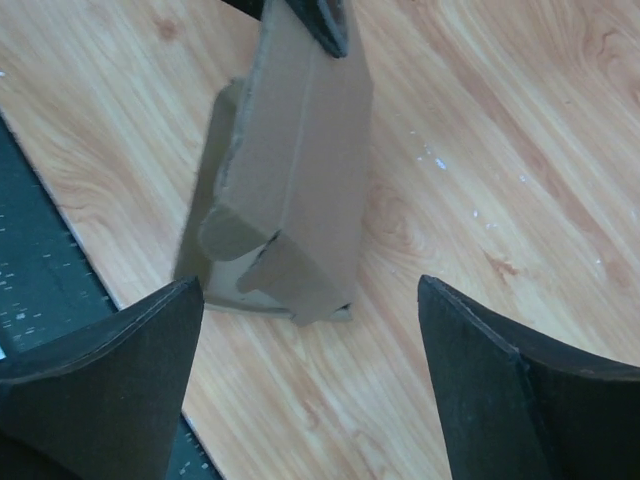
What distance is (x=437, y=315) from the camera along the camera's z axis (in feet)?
0.409

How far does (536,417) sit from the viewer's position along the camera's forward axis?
0.070m

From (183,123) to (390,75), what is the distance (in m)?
0.138

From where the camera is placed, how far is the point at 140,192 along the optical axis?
258 mm

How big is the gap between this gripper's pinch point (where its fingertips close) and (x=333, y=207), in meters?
0.039

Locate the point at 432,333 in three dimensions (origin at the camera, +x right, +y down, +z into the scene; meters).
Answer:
(0.034, 0.028, 0.130)

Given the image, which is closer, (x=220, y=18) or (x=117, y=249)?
(x=117, y=249)

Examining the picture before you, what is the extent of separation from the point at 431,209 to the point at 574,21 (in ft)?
0.569

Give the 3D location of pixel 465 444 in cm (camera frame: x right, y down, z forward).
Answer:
(3.5, 4.9, 10.3)

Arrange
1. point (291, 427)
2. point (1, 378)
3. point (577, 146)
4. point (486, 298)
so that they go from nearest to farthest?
point (1, 378) < point (291, 427) < point (486, 298) < point (577, 146)

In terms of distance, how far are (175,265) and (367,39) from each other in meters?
0.192

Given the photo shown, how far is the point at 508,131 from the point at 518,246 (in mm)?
76

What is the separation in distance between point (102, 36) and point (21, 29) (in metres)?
0.052

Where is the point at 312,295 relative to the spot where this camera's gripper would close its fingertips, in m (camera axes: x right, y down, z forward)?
(0.006, 0.006, 0.027)

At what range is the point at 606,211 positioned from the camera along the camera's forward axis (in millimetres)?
276

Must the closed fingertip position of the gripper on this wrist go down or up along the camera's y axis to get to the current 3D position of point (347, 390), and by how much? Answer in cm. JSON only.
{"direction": "down", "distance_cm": 6.9}

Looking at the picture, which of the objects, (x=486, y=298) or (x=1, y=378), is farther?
(x=486, y=298)

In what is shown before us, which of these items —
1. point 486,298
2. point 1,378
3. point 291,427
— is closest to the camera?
point 1,378

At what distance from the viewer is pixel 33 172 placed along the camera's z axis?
25.5cm

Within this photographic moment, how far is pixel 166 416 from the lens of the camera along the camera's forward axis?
0.112 m

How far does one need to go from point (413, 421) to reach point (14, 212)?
0.264m

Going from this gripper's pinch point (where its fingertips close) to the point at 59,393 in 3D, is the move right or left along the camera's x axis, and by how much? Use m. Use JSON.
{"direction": "left", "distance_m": 0.031}

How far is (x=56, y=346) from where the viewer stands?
87mm

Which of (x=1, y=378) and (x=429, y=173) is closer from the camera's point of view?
(x=1, y=378)

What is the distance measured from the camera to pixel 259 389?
0.244 meters

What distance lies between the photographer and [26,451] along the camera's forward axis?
0.060m

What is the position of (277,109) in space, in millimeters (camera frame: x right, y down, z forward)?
(-12, -38, 125)
